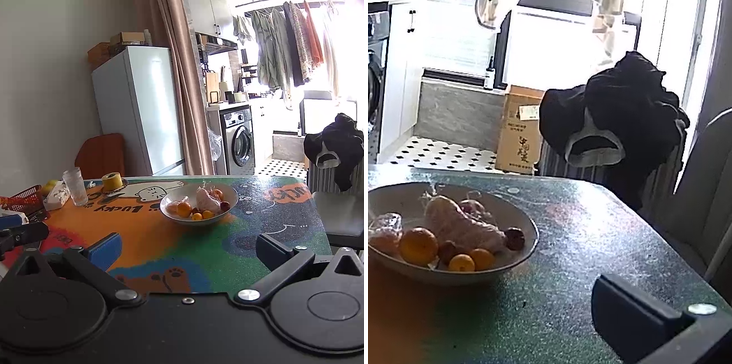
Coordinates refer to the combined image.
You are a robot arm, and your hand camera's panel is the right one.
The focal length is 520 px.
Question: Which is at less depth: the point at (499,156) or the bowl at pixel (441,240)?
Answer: The bowl at pixel (441,240)

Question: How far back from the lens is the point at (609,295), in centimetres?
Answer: 13.4 centimetres

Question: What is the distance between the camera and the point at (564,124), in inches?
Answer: 60.8 inches

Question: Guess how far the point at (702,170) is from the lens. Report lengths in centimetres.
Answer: 138.7 centimetres

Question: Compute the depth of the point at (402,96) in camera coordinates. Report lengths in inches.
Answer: 107.1 inches

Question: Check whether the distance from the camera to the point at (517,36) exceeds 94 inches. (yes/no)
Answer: Yes

